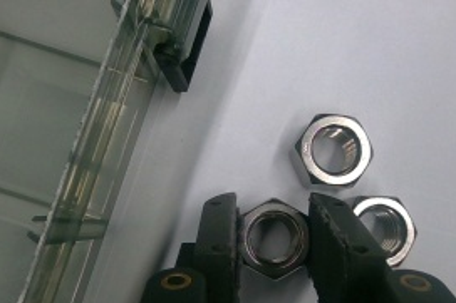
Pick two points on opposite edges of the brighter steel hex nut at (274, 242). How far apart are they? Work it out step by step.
Real size ~ 2.0 cm
Opposite edges: (274, 200), (274, 278)
Size in pixels = 278 - 200 = 78 px
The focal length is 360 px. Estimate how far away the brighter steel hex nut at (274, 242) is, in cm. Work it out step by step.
Depth = focal length * real size / size in pixels = 360 * 2.0 / 78 = 9.2 cm
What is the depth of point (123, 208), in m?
0.11
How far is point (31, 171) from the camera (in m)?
0.11
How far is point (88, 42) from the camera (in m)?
0.11
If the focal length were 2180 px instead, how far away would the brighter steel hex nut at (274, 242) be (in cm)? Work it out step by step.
Depth = focal length * real size / size in pixels = 2180 * 2.0 / 78 = 55.9 cm
